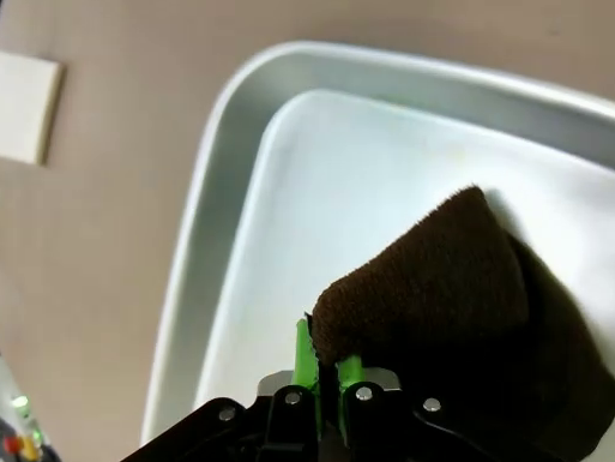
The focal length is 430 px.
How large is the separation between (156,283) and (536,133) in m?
0.236

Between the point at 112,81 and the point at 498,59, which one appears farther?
the point at 112,81

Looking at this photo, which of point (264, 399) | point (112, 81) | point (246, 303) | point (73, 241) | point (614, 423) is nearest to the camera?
point (264, 399)

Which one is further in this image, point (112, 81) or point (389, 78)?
point (112, 81)

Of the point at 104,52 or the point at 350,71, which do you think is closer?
the point at 350,71

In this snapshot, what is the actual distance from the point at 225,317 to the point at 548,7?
216 millimetres

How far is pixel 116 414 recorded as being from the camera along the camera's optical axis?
314 mm

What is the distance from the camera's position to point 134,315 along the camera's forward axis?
291mm

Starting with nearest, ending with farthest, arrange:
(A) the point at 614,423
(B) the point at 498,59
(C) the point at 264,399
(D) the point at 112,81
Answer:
(C) the point at 264,399, (A) the point at 614,423, (B) the point at 498,59, (D) the point at 112,81

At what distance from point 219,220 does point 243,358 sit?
0.244ft

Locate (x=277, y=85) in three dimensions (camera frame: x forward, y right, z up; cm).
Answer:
(19.8, -1.4, 6.8)

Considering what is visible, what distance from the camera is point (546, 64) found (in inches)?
5.62

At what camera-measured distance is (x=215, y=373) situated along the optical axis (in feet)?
0.784

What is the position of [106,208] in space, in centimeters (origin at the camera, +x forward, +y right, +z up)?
(31.4, -15.5, 1.7)

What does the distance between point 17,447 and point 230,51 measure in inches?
39.32

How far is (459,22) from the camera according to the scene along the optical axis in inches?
6.40

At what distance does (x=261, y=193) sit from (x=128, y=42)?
19.6cm

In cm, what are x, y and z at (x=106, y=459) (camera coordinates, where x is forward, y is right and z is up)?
(33.3, -18.3, -20.8)

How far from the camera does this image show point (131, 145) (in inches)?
11.63

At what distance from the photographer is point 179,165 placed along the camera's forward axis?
0.262 m

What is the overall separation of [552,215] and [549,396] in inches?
2.54

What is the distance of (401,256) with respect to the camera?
132mm

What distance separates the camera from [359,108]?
18.8cm
